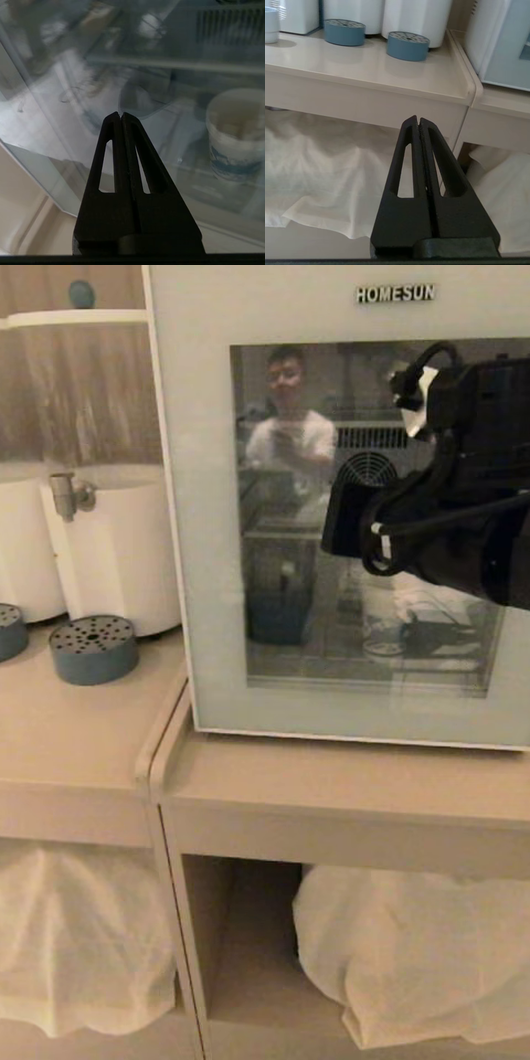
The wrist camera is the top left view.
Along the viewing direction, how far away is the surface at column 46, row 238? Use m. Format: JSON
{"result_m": 0.37}
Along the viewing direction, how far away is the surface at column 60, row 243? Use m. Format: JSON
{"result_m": 0.36}
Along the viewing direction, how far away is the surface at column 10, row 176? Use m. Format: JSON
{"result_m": 0.45}
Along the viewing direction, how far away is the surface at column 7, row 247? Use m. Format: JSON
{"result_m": 0.34}
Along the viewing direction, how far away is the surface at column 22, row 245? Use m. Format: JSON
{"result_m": 0.35}
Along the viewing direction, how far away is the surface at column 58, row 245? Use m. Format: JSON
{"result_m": 0.36}
